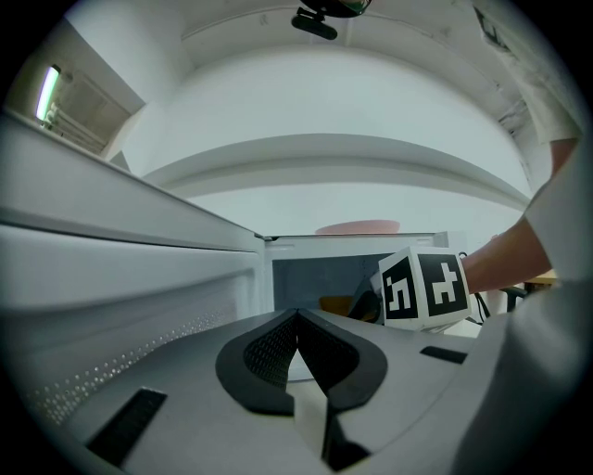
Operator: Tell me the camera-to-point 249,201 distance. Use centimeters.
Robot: Approx. 67.8 centimeters.
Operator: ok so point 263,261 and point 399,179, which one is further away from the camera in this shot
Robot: Point 399,179.
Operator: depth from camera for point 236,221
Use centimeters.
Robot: Approx. 67.3 centimeters.
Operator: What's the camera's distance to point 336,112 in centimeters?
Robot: Approx. 52.0 centimeters.
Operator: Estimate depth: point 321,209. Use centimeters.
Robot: Approx. 65.3 centimeters.
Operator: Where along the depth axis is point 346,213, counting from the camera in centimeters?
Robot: Approx. 64.4 centimeters.
